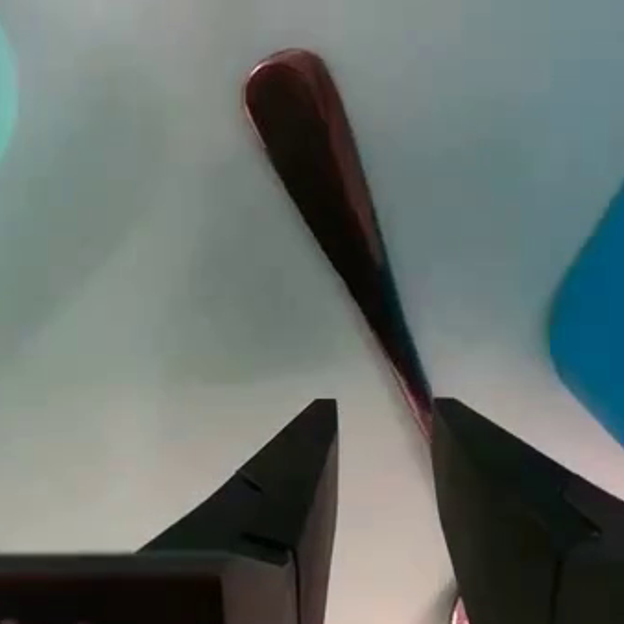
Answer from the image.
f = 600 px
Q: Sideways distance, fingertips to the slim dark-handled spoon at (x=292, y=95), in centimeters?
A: 2.0 to the left
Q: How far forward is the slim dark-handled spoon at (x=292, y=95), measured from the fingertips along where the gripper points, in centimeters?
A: 2.3
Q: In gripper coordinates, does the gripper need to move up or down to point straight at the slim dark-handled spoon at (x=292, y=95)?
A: up
